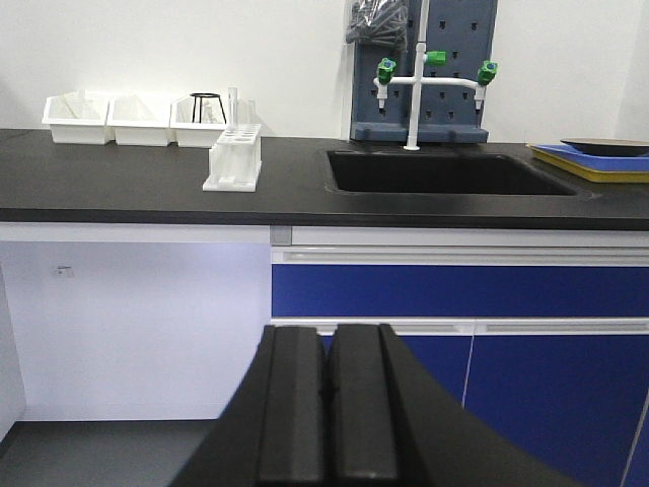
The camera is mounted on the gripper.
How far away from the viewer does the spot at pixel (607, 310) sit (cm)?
about 96.2 cm

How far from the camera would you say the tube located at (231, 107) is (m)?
about 1.080 m

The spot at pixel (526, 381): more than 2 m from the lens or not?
no

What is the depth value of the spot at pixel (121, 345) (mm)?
about 1286 mm

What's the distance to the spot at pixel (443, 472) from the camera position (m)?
about 0.066 m

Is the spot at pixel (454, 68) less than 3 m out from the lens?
yes

